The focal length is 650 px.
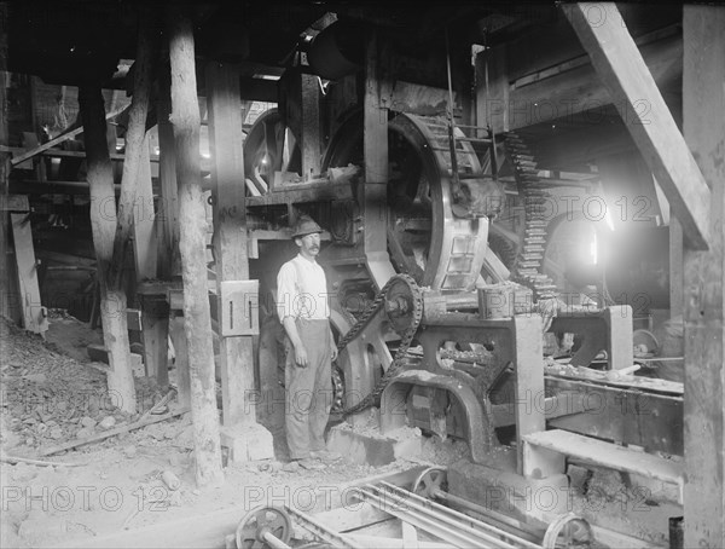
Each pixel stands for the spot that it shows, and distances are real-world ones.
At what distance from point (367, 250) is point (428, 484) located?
2289mm

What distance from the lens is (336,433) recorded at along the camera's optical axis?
5.38 m

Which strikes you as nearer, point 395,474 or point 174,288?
point 395,474

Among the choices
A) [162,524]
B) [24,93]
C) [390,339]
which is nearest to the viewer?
[162,524]

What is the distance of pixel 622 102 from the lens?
2885mm

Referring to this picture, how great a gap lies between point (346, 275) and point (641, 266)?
133 inches

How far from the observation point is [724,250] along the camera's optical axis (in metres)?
2.86

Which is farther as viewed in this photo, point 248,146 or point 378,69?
point 248,146

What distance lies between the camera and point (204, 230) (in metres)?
4.54

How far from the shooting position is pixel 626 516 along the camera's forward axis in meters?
3.47

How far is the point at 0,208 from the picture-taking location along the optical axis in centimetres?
775

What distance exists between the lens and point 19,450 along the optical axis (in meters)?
5.42

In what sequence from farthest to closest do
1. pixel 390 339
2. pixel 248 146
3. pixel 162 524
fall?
pixel 248 146, pixel 390 339, pixel 162 524

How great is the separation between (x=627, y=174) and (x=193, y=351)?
5369 mm

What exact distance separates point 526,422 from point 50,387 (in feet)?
16.2

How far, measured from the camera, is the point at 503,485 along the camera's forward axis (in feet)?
12.2

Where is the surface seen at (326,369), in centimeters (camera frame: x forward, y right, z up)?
(526, -29, -77)

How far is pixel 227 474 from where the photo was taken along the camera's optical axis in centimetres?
469

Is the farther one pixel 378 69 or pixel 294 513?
pixel 378 69

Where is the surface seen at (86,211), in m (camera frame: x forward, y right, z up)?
(10.34, -4.38, 1.01)

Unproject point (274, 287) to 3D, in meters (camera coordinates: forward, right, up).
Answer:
(7.10, -0.95, -0.14)

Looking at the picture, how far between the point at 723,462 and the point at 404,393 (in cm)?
246

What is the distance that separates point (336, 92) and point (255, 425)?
3.58 metres
